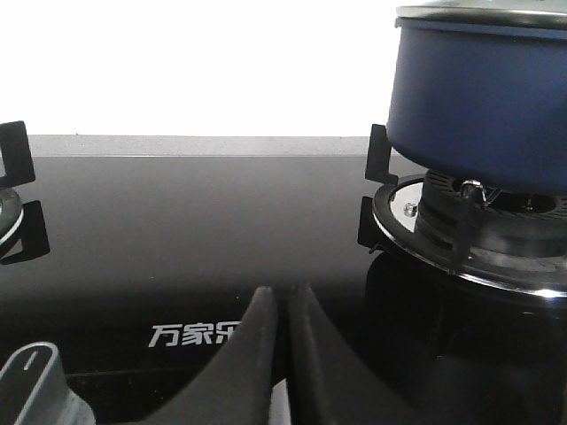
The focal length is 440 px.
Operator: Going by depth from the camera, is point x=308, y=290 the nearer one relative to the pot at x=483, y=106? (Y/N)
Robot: Y.
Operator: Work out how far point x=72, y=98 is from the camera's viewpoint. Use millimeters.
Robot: 509 millimeters.
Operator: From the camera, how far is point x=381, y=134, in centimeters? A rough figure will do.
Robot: 36 centimeters.
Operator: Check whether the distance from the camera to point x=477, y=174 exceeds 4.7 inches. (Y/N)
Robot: Y.
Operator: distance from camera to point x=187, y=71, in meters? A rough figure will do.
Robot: 0.51 meters.
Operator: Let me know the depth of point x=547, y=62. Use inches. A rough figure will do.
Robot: 8 inches.
